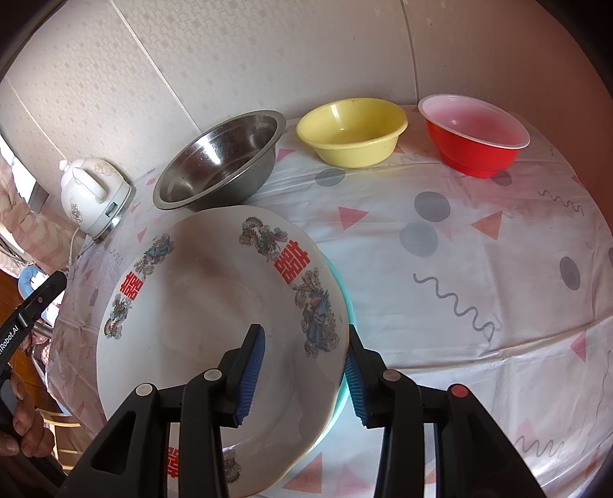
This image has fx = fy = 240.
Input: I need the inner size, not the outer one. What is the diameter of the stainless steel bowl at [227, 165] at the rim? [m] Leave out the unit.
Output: 0.162
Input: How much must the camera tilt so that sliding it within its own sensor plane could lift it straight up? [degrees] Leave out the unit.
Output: 53
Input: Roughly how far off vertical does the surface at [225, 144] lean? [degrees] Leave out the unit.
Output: 31
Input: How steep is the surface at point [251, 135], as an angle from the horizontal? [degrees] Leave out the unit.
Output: 59
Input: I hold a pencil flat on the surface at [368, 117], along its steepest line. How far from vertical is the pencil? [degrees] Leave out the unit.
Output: 30
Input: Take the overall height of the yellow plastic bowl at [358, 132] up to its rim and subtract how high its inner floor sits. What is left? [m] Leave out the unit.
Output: 0.037
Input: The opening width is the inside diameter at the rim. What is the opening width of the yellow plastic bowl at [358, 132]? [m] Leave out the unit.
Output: 0.109
